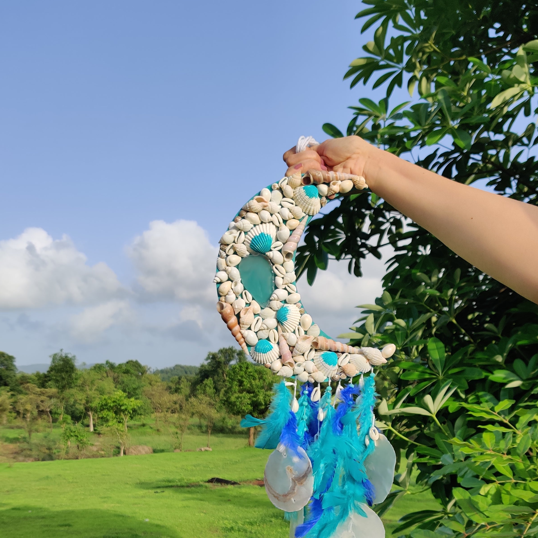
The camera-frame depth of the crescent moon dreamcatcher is 68 cm.
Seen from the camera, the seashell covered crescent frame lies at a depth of 68 cm.
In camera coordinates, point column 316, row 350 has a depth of 67 cm.
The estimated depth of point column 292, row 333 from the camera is 66 cm.
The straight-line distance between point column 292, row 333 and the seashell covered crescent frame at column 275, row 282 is 6 cm.
